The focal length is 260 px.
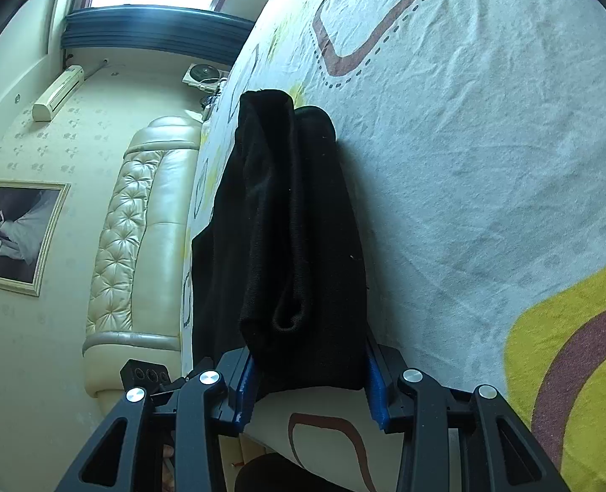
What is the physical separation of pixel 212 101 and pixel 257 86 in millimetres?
1576

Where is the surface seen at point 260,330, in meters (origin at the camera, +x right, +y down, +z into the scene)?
(-0.017, 0.032, 0.096)

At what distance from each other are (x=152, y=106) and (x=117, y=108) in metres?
0.368

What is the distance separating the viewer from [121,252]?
3.716 feet

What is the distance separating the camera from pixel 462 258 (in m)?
0.082

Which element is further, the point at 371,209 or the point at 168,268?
the point at 168,268

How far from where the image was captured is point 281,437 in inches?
7.51

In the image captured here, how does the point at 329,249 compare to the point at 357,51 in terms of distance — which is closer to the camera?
the point at 329,249

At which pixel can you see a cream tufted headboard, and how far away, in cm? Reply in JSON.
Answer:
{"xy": [140, 234], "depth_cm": 120.1}

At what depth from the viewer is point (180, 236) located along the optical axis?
4.106ft

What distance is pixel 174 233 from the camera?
1.245 metres

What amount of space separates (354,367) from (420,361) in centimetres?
2.8

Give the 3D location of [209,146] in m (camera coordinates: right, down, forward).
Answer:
(-0.470, -0.504, 1.168)

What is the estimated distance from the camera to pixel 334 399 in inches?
5.35

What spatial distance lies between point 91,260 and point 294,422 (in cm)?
168.0

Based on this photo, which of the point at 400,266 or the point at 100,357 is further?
the point at 100,357

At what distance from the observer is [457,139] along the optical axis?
0.085 meters

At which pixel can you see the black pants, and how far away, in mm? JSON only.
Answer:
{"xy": [291, 234], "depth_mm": 109}

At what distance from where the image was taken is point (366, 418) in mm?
112
